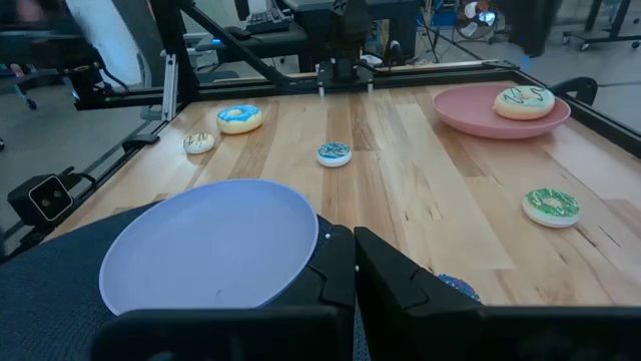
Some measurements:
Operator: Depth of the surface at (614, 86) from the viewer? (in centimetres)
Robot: ~226.4 cm
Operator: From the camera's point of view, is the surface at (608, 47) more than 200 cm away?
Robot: yes
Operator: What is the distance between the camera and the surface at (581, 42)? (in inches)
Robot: ~126.2 in
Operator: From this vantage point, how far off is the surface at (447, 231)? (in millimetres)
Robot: ~327 mm
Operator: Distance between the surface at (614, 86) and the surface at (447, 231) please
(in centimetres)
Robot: ~283.3 cm
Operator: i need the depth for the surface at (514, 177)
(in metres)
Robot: ~0.394 m
